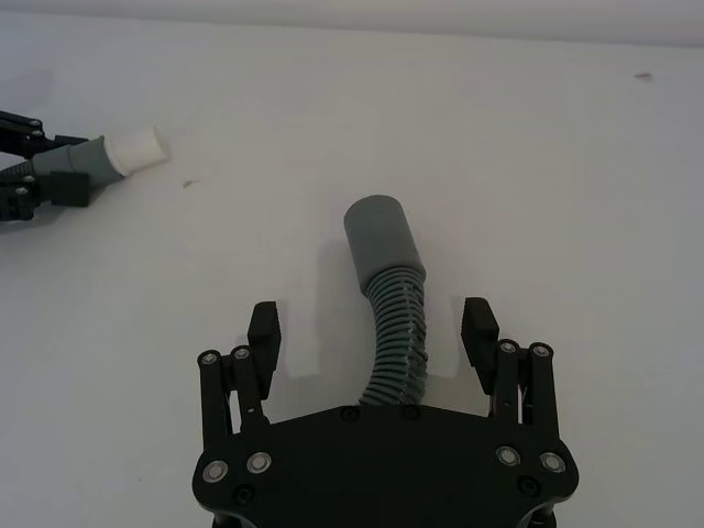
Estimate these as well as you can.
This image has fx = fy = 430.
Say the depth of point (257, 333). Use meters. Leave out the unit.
0.159
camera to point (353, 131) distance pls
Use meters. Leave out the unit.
0.259
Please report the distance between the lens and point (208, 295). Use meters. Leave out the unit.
0.199
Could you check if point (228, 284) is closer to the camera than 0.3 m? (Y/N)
Y
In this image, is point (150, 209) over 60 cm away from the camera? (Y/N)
N
